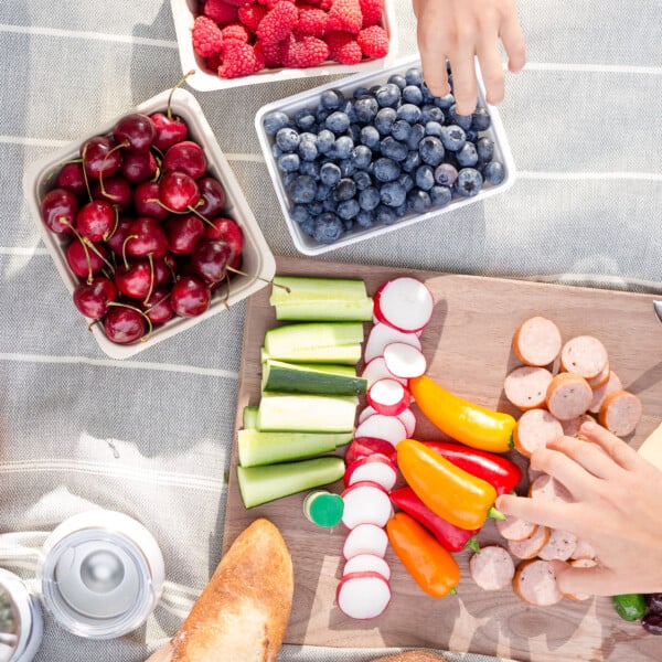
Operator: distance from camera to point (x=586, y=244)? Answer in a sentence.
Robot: The picture puts point (x=586, y=244) at a depth of 30.8 inches.
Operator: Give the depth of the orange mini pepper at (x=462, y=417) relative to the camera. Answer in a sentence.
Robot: The orange mini pepper at (x=462, y=417) appears at a camera distance of 29.7 inches.
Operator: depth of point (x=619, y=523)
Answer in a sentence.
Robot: The z-distance from the camera to point (x=619, y=523) is 28.4 inches.
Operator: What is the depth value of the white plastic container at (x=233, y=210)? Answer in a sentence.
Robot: The camera sees the white plastic container at (x=233, y=210) at a depth of 27.5 inches.
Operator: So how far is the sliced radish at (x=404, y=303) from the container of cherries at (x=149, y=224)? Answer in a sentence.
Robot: A string stretched from the sliced radish at (x=404, y=303) to the container of cherries at (x=149, y=224) would measure 6.8 inches.
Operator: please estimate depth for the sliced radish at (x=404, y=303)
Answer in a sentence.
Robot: The sliced radish at (x=404, y=303) sits 29.6 inches from the camera.
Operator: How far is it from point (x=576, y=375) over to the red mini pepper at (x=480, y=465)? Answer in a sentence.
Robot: Point (x=576, y=375) and the red mini pepper at (x=480, y=465) are 3.2 inches apart.
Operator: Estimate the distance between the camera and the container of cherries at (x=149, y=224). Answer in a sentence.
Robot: Looking through the camera, the container of cherries at (x=149, y=224) is about 26.2 inches away.
